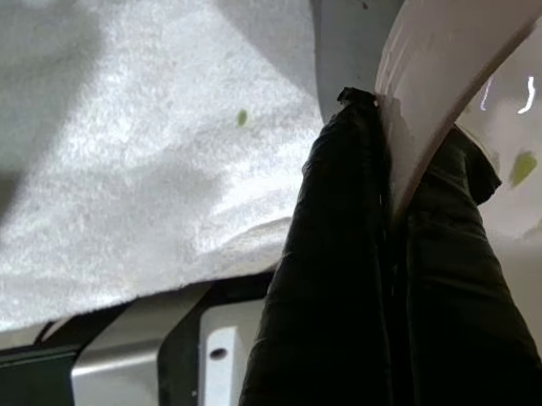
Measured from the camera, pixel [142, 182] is 15.6 inches away.
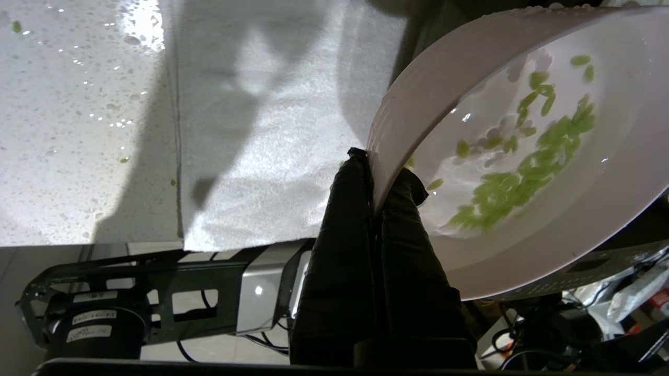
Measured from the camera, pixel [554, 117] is 6.2 inches away.
